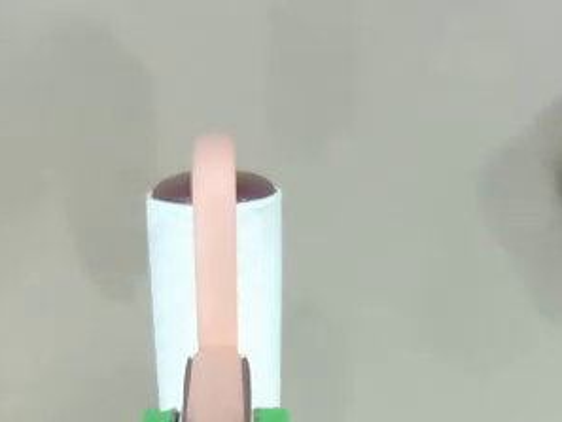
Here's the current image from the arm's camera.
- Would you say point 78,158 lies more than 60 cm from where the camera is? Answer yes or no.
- No
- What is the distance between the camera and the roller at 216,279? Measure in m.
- 0.168 m
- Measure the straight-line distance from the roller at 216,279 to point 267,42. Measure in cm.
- 23.9 cm
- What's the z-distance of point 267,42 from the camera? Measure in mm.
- 379 mm
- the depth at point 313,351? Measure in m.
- 0.395 m
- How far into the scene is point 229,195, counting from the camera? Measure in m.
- 0.175 m
